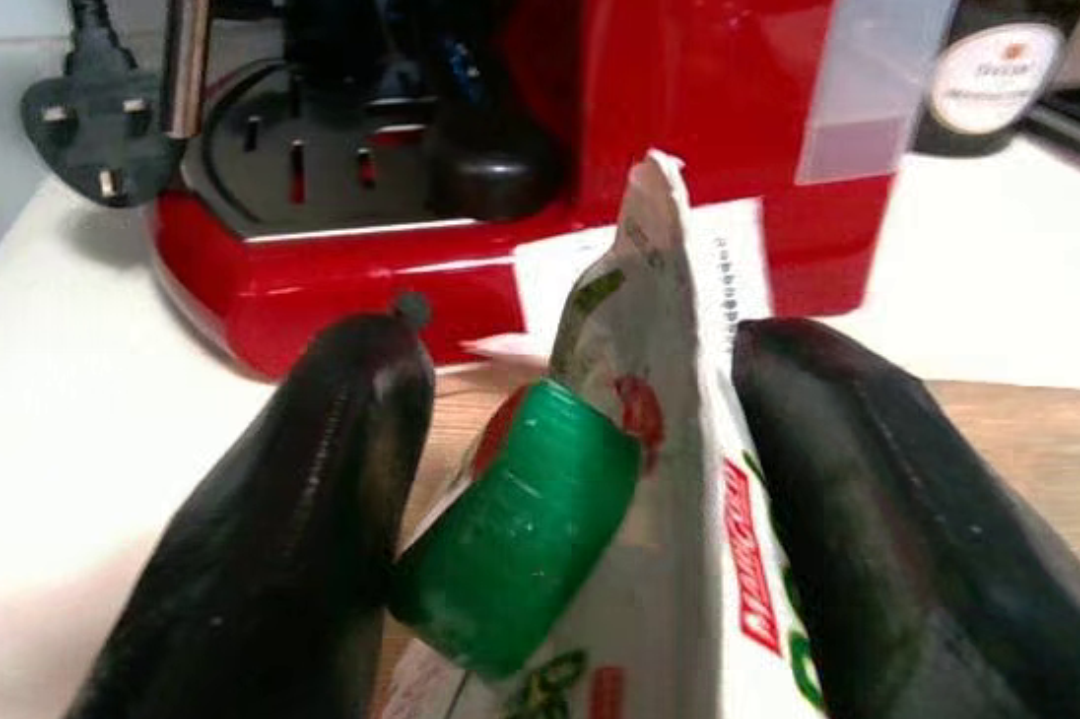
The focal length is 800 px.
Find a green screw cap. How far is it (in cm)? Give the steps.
Pixel: (493, 574)
Edge pixels: (435, 646), (608, 421)
Size in pixels = √((608 − 435)² + (646 − 421)²) = 284 px
True size ≈ 2.9 cm
Depth = focal length × true size ÷ size in pixels = 800 × 2.9 ÷ 284 = 8.2 cm
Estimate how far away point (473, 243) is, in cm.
23.4
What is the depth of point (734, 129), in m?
0.224
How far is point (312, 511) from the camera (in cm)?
6.3
